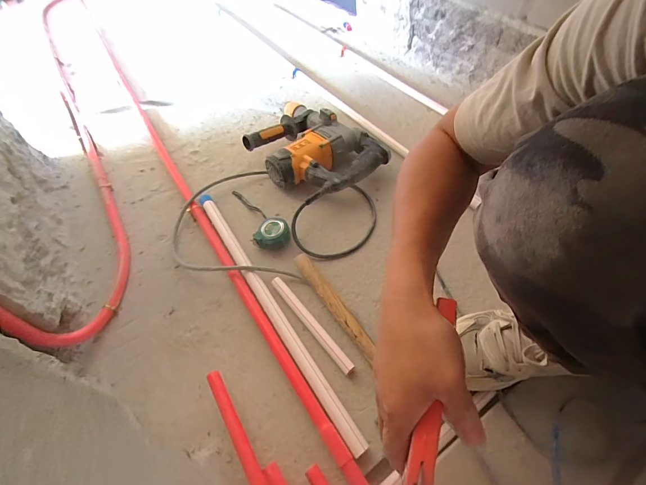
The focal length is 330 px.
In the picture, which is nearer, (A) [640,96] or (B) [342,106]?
(A) [640,96]

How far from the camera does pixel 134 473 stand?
246mm

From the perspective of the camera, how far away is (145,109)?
3.437 ft

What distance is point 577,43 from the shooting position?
224 mm

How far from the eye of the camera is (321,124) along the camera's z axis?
0.818 m

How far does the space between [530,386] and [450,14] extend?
39.36 inches

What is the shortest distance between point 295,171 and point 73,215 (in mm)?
520

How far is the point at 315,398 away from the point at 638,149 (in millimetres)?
462

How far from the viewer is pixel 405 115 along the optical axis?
3.161ft

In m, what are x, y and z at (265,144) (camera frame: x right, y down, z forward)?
(-0.144, -0.244, 0.833)

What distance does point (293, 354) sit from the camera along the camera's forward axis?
1.775 ft

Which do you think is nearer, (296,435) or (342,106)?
(296,435)

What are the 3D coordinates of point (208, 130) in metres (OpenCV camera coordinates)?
(-0.330, -0.324, 0.967)

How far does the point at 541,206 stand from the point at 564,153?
0.086 ft

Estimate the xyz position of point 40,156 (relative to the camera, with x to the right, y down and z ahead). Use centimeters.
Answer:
(-71.8, -21.9, 85.0)

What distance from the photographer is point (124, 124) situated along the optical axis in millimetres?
1024

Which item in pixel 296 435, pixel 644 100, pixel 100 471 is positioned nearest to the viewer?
pixel 644 100

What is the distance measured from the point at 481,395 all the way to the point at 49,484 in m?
0.523

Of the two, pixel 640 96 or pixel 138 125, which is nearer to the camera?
pixel 640 96

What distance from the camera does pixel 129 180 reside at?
2.857ft

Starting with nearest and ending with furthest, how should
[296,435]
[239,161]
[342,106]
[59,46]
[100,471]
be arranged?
[100,471]
[296,435]
[239,161]
[342,106]
[59,46]

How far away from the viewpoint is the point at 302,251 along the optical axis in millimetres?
661

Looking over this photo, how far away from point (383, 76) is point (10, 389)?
1.131 m
